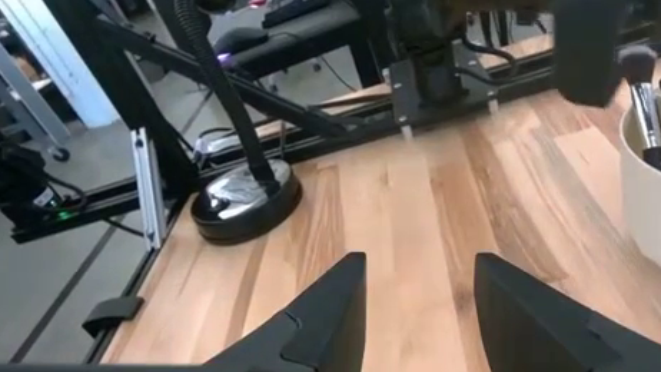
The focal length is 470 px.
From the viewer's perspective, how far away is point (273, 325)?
0.069 meters

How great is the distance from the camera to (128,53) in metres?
0.553

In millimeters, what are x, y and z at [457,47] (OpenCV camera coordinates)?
(176, -190, 623)

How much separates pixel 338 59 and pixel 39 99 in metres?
3.935

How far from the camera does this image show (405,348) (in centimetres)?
31.4

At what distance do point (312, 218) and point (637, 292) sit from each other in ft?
0.997

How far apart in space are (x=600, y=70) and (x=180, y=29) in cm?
42.3

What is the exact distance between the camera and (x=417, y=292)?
352 millimetres

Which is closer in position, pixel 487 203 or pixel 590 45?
pixel 590 45

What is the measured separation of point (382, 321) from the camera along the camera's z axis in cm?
34.1

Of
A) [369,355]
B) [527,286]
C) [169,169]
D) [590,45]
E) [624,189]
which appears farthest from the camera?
[169,169]

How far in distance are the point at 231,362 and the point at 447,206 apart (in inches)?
15.10

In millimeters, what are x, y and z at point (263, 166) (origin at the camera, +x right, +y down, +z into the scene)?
(-75, -22, 543)

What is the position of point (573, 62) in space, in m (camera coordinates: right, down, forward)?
(0.101, -0.051, 0.182)

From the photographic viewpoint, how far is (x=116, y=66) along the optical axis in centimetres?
55.1

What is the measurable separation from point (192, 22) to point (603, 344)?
503 millimetres

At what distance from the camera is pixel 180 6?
1.603 ft

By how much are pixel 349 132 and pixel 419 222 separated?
19.8 centimetres

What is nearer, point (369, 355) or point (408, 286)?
point (369, 355)

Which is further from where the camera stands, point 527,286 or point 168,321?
point 168,321

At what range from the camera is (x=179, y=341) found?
1.338ft

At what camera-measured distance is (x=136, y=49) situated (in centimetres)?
54.0

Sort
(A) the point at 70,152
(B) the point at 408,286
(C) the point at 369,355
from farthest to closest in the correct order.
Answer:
(A) the point at 70,152 > (B) the point at 408,286 > (C) the point at 369,355
